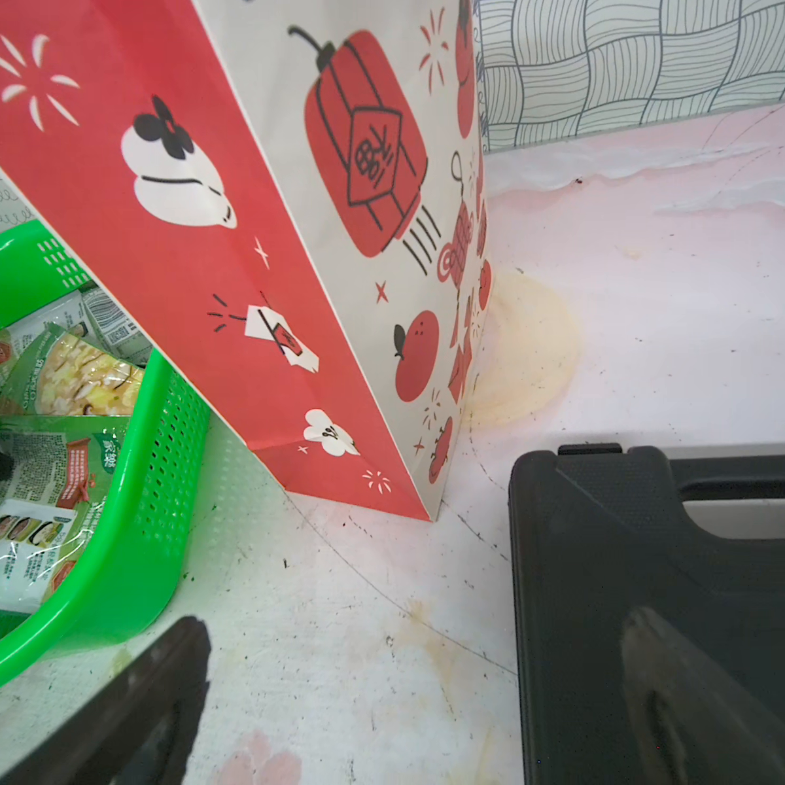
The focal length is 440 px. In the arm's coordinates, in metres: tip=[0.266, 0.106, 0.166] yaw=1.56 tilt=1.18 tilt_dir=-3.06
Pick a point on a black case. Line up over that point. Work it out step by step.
Black case: pixel (739, 611)
Spot straight below the gripper: (479, 718)
Gap right in the image ≈ 0.101 m
Gap up in the image ≈ 0.023 m
Image right, in the arm's axes = (cos(yaw), sin(yaw)) = (cos(1.56), sin(1.56)) = (0.011, 1.000)
Image up, in the arm's axes = (-sin(yaw), cos(yaw)) = (-1.000, 0.011)
Move = gap right * image right + gap up * image up = 0.101 * (0.011, 1.000) + 0.023 * (-1.000, 0.011) = (-0.022, 0.101) m
Target = tip + move = (0.266, 0.106) + (-0.022, 0.101) = (0.244, 0.207) m
Distance to move = sqrt((-0.022)^2 + 0.101^2) = 0.103 m
Lined up before moving (within 0.02 m)? 0.103 >= 0.02, so no
